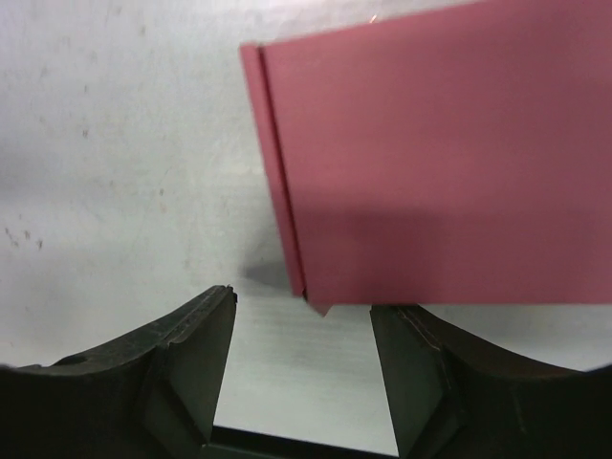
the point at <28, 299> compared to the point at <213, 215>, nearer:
The point at <213, 215>.
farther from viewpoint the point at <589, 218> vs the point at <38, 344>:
The point at <38, 344>.
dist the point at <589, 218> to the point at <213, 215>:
12 cm.
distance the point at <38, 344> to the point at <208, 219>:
16 cm.
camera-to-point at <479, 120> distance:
9 cm.
